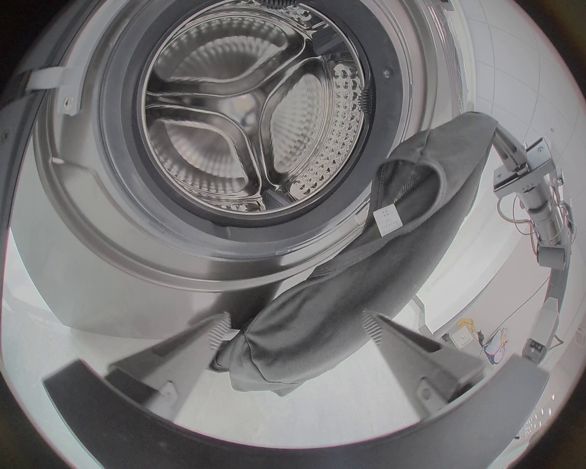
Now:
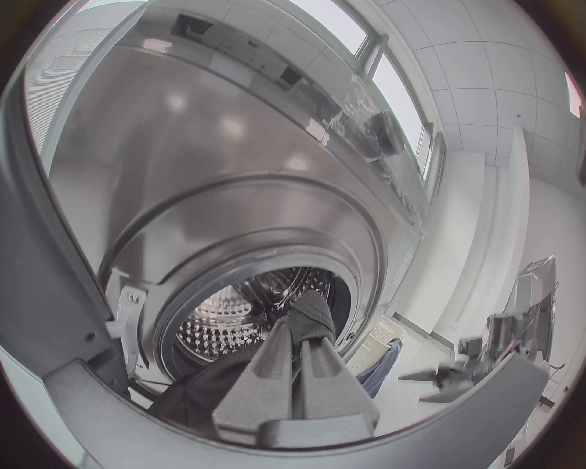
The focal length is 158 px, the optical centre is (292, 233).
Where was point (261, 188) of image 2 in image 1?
out of view
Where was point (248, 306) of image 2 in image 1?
[242, 179]
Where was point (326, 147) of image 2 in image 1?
out of view
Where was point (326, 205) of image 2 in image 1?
out of view
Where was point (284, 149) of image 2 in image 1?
out of view
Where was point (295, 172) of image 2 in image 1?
out of view
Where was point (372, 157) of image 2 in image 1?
out of view
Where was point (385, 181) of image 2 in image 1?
out of view
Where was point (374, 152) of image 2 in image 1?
out of view
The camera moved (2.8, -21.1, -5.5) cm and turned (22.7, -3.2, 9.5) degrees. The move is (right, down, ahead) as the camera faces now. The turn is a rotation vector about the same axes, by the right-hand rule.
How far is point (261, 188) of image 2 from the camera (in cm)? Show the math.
Same point in image 1: out of view, so can't triangulate
Depth ≈ 12.3 cm
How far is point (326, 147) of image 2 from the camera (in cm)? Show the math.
Same point in image 1: out of view, so can't triangulate
Depth ≈ 13.1 cm
